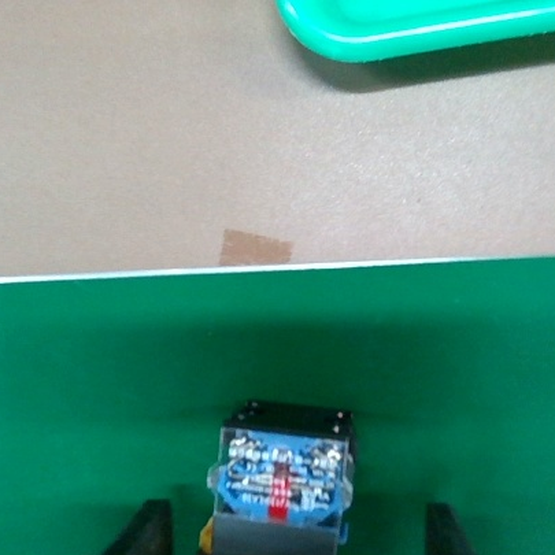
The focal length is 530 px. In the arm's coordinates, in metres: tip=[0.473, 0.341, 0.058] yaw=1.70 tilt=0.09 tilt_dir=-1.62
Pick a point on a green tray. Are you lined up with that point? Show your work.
Green tray: at (348, 30)
Where the gripper would land: (302, 524)
Error right in the picture ≈ 0.013 m
Error up in the picture ≈ 0.163 m
Picture right, in the arm's axes = (cos(yaw), sin(yaw)) = (cos(1.70), sin(1.70)) = (-0.129, 0.992)
Picture up, in the arm's axes = (-sin(yaw), cos(yaw)) = (-0.992, -0.129)
Move = error right × picture right + error up × picture up = 0.013 × (-0.129, 0.992) + 0.163 × (-0.992, -0.129) = (-0.163, -0.008) m
New position = tip + move = (0.473, 0.341) + (-0.163, -0.008) = (0.310, 0.333) m
Distance to move = √((-0.163)² + (-0.008)²) = 0.163 m
Lined up (within 0.02 m)? 0.163 ≥ 0.02, so no
